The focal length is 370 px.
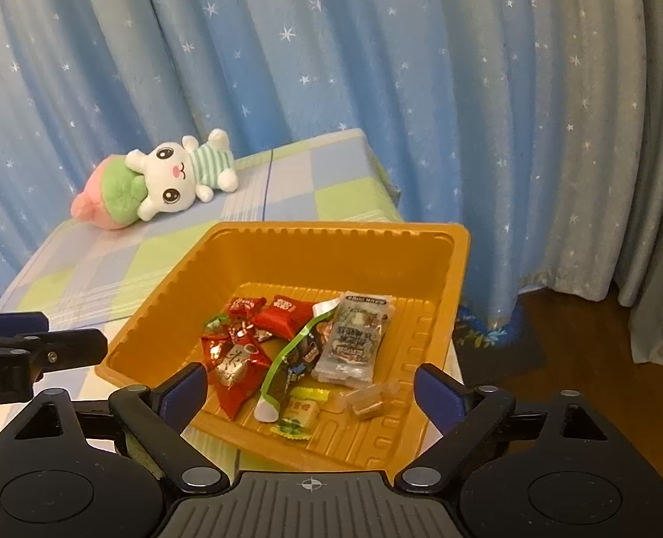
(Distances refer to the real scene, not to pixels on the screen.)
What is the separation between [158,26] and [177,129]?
0.235 m

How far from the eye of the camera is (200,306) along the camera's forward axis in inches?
14.67

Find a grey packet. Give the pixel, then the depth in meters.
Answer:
[355, 338], 0.290 meters

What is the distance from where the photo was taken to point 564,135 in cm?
85.4

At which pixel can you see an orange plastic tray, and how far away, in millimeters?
(337, 243), 344 millimeters

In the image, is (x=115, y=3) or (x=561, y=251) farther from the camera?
(x=561, y=251)

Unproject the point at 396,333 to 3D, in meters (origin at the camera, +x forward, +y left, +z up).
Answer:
(0.314, -0.055, -0.054)

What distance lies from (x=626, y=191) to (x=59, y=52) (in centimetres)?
149.9

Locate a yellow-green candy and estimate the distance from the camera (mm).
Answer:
(302,408), 264 mm

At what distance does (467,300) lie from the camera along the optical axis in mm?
1174

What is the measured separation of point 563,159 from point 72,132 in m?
1.297

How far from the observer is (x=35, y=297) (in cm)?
54.5

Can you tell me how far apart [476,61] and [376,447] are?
2.425 ft

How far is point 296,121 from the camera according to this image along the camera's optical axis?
752mm

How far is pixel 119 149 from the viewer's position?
798 millimetres

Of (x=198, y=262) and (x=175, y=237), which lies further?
(x=175, y=237)

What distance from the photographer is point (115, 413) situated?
7.5cm

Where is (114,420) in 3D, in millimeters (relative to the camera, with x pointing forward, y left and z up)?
(76, 52, -37)

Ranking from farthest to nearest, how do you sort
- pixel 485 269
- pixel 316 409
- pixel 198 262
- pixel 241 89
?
pixel 485 269
pixel 241 89
pixel 198 262
pixel 316 409

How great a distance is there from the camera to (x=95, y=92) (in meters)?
0.694
